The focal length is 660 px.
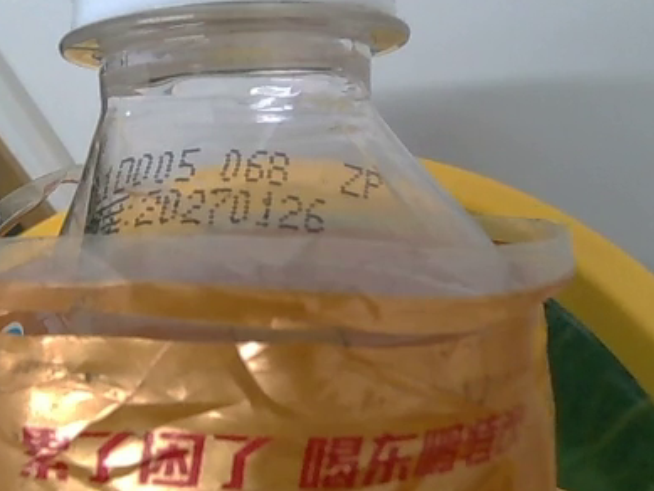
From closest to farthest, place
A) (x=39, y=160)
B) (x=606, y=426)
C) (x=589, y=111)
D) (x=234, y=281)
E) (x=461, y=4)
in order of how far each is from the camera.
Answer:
(x=234, y=281)
(x=606, y=426)
(x=461, y=4)
(x=589, y=111)
(x=39, y=160)

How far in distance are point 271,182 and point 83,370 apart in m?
0.025

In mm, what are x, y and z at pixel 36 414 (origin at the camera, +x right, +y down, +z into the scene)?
(-23, 14, 51)

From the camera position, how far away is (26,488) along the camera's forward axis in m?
0.050

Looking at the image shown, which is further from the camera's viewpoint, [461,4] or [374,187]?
[461,4]

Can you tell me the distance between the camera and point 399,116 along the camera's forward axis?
0.451 meters

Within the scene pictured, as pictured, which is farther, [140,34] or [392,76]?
[392,76]

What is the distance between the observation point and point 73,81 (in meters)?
0.497

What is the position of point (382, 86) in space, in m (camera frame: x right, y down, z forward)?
(0.035, -0.102, 0.434)

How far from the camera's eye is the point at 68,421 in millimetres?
50

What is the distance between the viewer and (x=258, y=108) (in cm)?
7.1

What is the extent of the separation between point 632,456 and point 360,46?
143mm

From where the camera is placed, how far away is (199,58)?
7.3 centimetres

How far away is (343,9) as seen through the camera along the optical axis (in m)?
0.076

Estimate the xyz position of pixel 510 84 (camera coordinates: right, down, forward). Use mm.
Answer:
(109, -96, 411)

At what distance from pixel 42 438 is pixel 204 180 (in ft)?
0.091

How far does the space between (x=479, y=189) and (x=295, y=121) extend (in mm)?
134

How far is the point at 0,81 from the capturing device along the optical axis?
1.681ft

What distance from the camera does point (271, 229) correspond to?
0.197 feet

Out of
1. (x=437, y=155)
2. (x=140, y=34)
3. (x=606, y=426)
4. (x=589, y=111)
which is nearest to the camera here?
(x=140, y=34)

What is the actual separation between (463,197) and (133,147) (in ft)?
0.460

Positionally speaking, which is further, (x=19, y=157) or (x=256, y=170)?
(x=19, y=157)

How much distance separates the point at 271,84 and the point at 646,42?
0.357m
